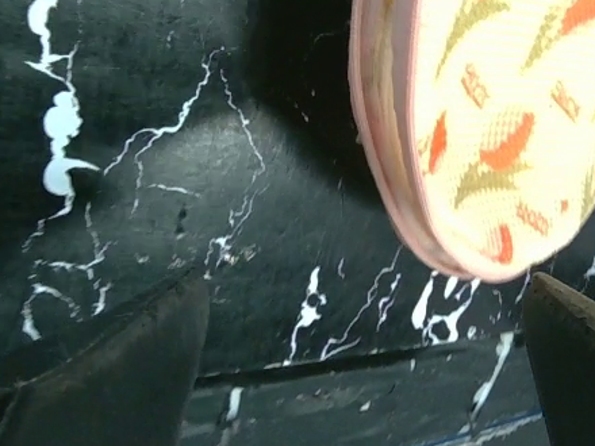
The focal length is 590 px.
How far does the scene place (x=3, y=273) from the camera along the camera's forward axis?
0.171 m

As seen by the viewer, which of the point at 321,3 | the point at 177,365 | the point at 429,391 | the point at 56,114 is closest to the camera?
the point at 177,365

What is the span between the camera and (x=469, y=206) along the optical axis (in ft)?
0.628

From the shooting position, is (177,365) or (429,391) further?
(429,391)

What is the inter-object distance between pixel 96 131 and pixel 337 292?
0.114 m

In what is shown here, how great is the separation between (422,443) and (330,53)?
232 mm

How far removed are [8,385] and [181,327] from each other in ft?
0.185

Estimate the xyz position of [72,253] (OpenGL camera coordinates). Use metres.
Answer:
(-0.064, -0.009, -0.178)

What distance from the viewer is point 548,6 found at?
0.573 ft

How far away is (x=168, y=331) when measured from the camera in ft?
0.424

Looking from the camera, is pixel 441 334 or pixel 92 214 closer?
pixel 92 214

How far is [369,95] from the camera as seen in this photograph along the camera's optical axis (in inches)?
6.09

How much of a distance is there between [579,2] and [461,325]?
0.550 ft

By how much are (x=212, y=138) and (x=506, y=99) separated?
0.316 feet

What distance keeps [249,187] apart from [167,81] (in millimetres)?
44

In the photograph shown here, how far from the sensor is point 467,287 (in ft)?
0.919

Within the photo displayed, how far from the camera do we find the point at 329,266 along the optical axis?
229 millimetres

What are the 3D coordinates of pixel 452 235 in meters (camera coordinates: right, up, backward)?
(0.049, -0.004, -0.180)

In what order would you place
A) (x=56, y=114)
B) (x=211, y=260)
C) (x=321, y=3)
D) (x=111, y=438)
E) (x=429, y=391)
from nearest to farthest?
(x=111, y=438), (x=56, y=114), (x=321, y=3), (x=211, y=260), (x=429, y=391)

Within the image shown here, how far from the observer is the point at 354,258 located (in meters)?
0.234

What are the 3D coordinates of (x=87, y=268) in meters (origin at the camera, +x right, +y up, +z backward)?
(-0.062, -0.013, -0.182)

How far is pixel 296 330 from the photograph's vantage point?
23.6 cm
